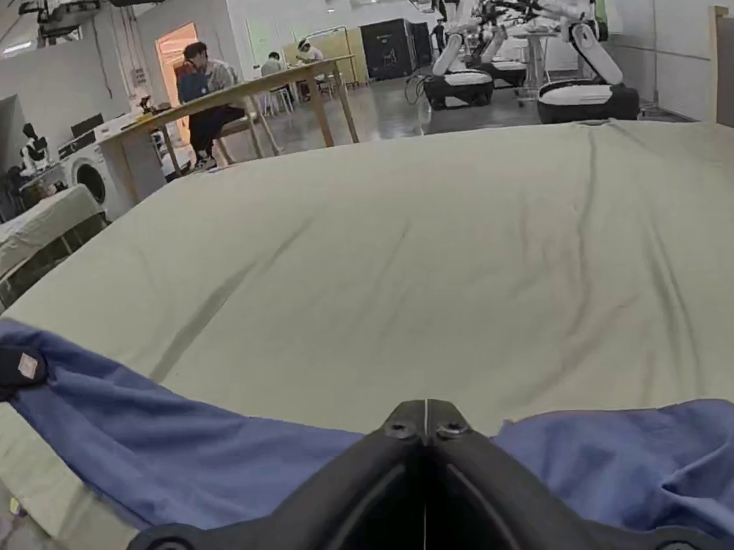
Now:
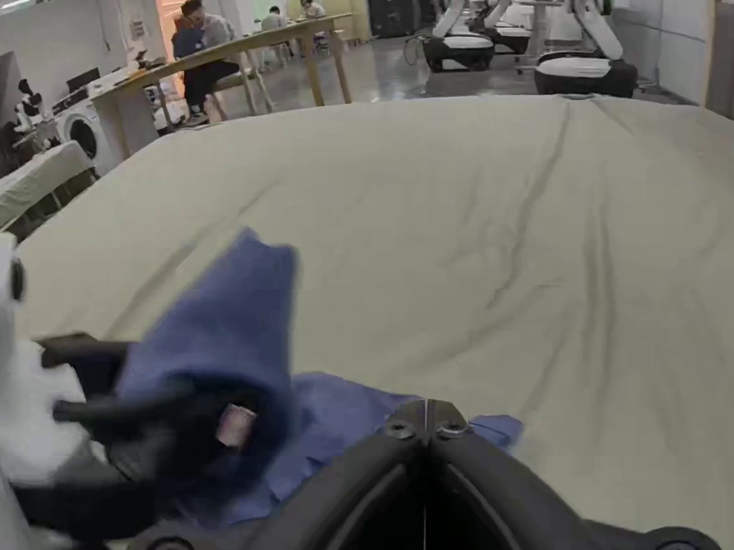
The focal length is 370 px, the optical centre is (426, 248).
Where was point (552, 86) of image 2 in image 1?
[557, 115]
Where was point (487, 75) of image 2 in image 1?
[488, 110]
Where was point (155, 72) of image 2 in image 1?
[161, 117]
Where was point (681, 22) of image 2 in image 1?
[676, 42]
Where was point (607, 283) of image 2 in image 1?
[676, 296]
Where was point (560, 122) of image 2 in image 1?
[587, 146]
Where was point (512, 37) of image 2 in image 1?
[509, 71]
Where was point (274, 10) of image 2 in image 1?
[273, 55]
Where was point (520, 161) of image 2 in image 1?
[560, 187]
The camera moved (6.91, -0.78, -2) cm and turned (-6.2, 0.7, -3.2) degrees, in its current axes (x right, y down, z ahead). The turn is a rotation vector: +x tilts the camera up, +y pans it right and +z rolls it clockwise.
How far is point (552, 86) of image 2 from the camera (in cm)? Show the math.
Match in image 1: (557, 115)
Lens distortion: too large to triangulate
Estimated depth ≈ 221.6 cm
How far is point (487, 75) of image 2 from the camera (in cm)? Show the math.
Match in image 1: (488, 110)
Lens distortion: too large to triangulate
Estimated depth ≈ 332.7 cm
